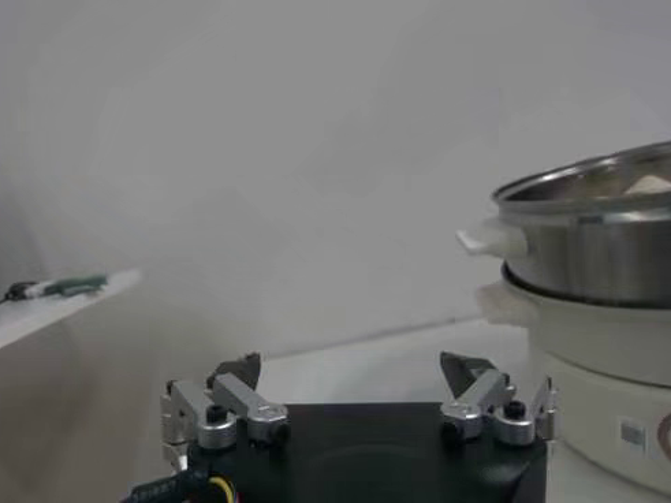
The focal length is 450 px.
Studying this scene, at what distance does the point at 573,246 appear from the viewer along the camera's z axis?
1.009ft

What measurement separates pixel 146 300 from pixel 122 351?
0.117 meters

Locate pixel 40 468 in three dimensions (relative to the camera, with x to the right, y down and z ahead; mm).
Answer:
(-595, 436, 877)

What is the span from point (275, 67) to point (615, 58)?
48.1 centimetres

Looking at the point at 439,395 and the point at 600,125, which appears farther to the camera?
the point at 600,125

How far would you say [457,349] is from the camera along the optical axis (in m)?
0.636

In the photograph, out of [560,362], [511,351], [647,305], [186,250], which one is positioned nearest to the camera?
[647,305]

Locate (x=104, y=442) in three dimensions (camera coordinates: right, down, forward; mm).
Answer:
(-448, 369, 850)

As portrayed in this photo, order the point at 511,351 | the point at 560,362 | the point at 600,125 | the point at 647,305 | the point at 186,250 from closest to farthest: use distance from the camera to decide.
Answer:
the point at 647,305 < the point at 560,362 < the point at 511,351 < the point at 600,125 < the point at 186,250

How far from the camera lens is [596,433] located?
332 millimetres

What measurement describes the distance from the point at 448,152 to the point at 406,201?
9.6 cm

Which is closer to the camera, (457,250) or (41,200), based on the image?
(457,250)

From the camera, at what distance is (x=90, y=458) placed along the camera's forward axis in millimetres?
859

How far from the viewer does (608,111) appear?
0.646 m

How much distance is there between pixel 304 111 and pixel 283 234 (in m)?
0.195

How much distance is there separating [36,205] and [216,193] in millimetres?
331

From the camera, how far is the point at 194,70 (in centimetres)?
69.7

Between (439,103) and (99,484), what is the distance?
3.089 feet

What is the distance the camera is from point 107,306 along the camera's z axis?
2.609 feet

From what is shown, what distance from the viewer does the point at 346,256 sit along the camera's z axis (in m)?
0.733

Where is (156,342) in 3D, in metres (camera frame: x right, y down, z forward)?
(-0.323, 0.163, 0.799)

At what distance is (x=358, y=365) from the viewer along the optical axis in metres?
0.657

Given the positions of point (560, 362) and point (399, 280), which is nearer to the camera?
point (560, 362)
